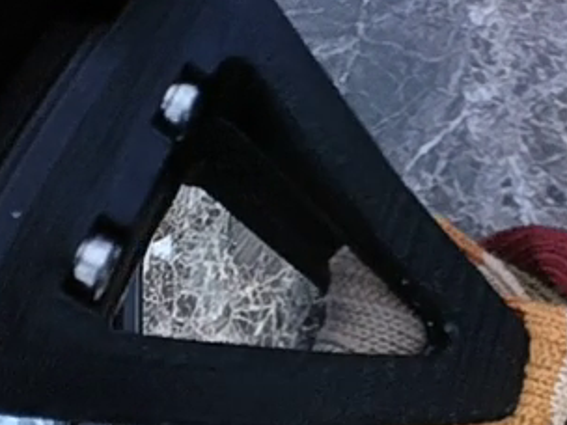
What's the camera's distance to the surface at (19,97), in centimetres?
6.3cm.
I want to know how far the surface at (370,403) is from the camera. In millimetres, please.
76mm.
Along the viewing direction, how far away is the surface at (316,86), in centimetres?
8.1cm.
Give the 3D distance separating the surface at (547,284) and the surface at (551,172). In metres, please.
0.025m.
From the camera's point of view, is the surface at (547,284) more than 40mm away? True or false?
True.
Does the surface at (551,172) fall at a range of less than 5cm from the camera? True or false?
False.
